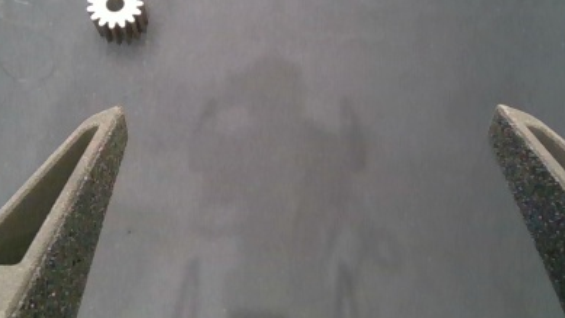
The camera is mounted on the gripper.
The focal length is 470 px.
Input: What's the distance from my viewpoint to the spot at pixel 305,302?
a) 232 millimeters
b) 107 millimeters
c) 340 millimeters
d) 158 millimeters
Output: c
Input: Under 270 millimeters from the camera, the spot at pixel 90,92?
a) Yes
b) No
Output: b
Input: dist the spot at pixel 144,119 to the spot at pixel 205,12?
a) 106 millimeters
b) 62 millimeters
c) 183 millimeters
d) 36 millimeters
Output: a
